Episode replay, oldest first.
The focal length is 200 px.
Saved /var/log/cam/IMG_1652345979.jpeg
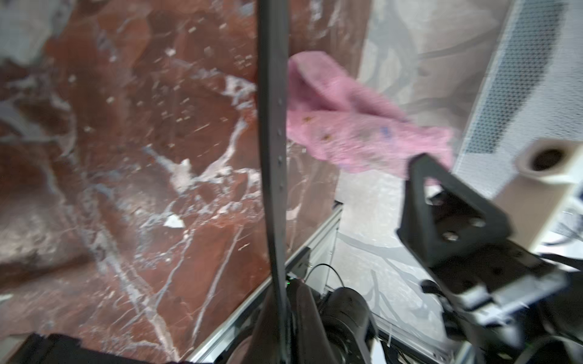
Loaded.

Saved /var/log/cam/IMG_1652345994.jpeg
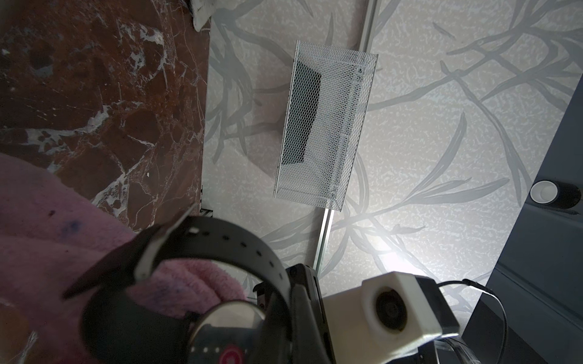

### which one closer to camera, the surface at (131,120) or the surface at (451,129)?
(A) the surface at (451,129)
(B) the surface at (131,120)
(B) the surface at (131,120)

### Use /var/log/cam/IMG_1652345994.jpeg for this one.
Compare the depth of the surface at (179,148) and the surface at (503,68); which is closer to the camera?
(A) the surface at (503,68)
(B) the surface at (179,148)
(B) the surface at (179,148)

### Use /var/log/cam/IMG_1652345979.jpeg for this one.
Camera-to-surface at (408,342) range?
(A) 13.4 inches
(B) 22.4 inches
(B) 22.4 inches

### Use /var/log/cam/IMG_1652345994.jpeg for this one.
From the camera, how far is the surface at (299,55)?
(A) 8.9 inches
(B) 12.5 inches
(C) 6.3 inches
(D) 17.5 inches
(D) 17.5 inches

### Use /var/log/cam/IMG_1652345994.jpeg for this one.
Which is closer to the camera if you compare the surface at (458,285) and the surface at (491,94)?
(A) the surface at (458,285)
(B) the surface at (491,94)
(B) the surface at (491,94)

